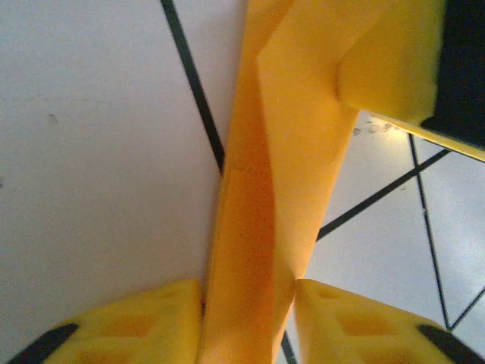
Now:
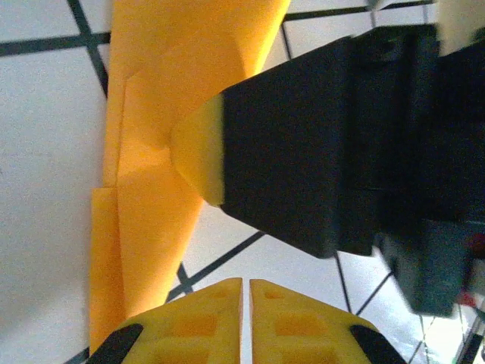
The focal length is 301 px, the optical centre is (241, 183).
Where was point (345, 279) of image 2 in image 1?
[441, 279]
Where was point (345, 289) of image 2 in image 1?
[442, 292]
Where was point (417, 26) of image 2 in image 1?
moved
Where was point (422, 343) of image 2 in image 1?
out of view
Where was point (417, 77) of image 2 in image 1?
moved
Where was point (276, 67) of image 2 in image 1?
moved
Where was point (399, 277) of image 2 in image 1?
moved
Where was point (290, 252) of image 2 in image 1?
[379, 241]
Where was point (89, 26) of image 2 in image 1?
out of view
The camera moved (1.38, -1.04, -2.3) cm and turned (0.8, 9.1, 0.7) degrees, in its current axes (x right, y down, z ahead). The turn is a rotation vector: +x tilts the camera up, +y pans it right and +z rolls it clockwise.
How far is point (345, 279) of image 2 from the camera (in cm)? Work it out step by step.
Match in image 1: (441, 279)
Lens distortion: small
Corrected for the turn = (441, 279) rotated by (-0.8, -9.1, -0.7) degrees = (380, 273)
Disparity in x = 380 - 345 = 35 px
Pixels from centre = 380 - 241 = 139 px
Depth = (focal length × move right - pixels from centre × move ahead) / disparity = (301 × 1.38 - 139 × (-2.3)) / 35 = (415.38 - (-319.7)) / 35 = 735.08 / 35 = 21.0 cm
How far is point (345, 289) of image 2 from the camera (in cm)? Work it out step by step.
Match in image 1: (442, 292)
Lens distortion: small
Corrected for the turn = (442, 292) rotated by (-0.8, -9.1, -0.7) degrees = (381, 285)
Disparity in x = 381 - 345 = 36 px
Pixels from centre = 381 - 241 = 140 px
Depth = (focal length × move right - pixels from centre × move ahead) / disparity = (301 × 1.38 - 140 × (-2.3)) / 36 = (415.38 - (-322)) / 36 = 737.38 / 36 = 20.5 cm
